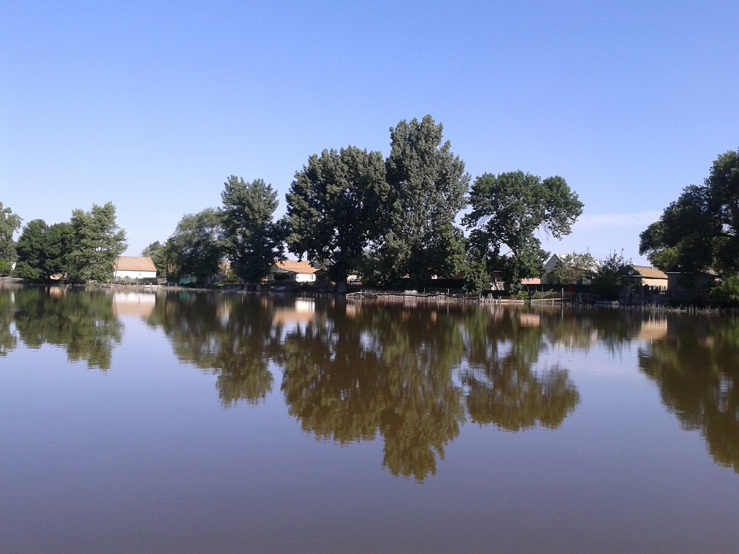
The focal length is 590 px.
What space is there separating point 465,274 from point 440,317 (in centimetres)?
2109

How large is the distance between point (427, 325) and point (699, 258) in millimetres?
26754

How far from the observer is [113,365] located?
15.1 m

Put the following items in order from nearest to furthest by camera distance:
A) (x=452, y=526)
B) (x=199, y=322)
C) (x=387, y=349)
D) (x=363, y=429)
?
(x=452, y=526)
(x=363, y=429)
(x=387, y=349)
(x=199, y=322)

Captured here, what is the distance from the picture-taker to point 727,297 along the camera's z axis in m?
41.2

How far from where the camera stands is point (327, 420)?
33.1 ft

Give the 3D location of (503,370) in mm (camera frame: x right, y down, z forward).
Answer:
(3480, 2424, 15250)

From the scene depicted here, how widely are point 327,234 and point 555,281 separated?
24813 millimetres

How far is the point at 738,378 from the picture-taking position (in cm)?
1472

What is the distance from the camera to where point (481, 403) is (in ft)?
37.6

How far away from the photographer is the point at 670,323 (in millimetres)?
32156

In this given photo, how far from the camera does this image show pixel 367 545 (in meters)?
5.61

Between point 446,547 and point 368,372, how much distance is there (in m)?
8.98

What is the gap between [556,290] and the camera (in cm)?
6025

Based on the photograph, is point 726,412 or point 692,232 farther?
point 692,232

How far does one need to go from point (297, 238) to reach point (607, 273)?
30103 millimetres

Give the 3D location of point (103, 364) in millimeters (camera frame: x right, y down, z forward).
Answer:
(-6853, 2258, 15102)

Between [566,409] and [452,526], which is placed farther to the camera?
[566,409]

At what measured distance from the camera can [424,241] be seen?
2128 inches

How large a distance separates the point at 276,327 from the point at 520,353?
11588mm

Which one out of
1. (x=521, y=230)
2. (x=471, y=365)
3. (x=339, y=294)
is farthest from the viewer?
(x=339, y=294)

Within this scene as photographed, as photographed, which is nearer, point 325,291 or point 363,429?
point 363,429

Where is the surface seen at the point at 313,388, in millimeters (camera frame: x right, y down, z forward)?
(-1191, 2388, 12539)
